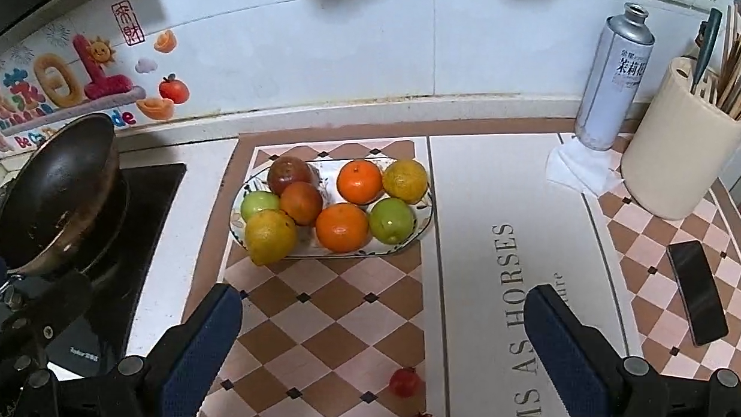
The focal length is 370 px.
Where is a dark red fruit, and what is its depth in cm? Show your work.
Position in the image: (290, 174)
Edges: (268, 179), (310, 166)
Size in the image = sqrt((310 - 268)^2 + (179 - 166)^2) = 44 px
Physical size ≈ 6.0 cm
Distance from the camera = focal length * physical size / size in the image = 370 * 6.0 / 44 = 50.5 cm
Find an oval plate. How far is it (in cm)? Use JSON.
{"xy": [419, 214], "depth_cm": 47.3}
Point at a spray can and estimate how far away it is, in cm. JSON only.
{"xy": [614, 78], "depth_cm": 44.0}
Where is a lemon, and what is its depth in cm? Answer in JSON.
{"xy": [271, 236], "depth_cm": 40.1}
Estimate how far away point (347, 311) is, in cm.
41.6
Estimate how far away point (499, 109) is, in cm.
58.8
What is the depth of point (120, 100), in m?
0.564
